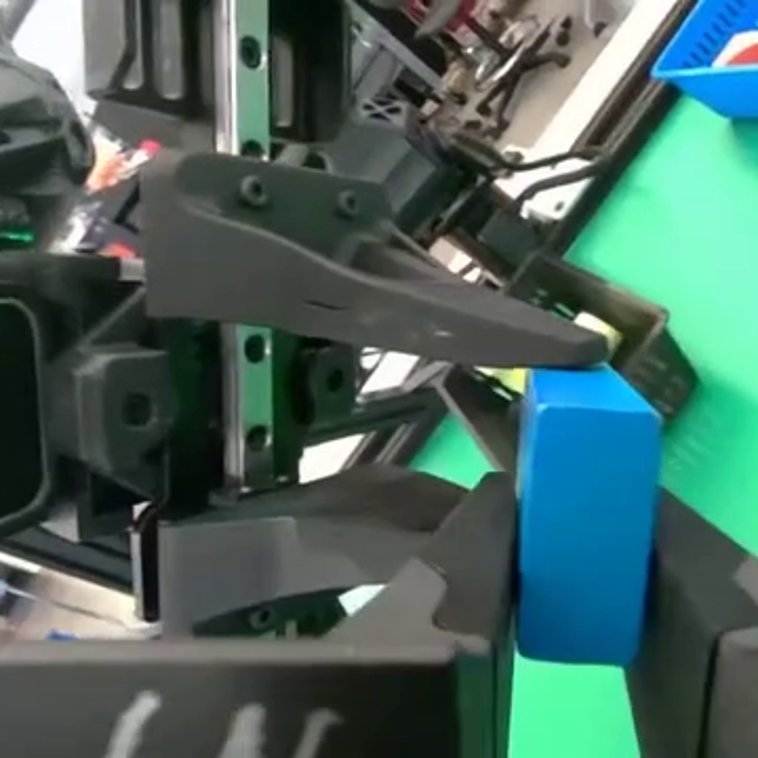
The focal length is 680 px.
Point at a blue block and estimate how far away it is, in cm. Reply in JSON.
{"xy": [590, 451], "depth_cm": 7.7}
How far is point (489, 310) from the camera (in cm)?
12.2
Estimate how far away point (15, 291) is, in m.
0.128
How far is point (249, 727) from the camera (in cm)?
3.6
